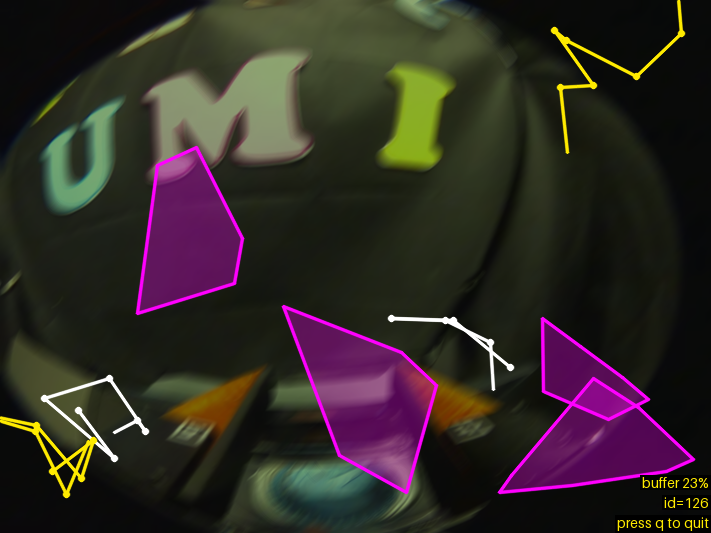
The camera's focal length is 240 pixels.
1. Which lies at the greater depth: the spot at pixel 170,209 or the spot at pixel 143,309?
Farther: the spot at pixel 143,309
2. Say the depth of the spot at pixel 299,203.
Approximately 50.0 cm.
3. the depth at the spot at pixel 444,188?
Around 56.3 cm.
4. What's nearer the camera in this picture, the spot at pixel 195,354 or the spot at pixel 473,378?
That would be the spot at pixel 195,354.
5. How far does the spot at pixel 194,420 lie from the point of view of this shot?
6.6 cm, roughly.
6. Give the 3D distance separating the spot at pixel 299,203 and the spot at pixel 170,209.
30.1 cm
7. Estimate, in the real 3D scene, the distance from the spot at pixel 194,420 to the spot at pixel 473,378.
Best guess: 99.5 cm.
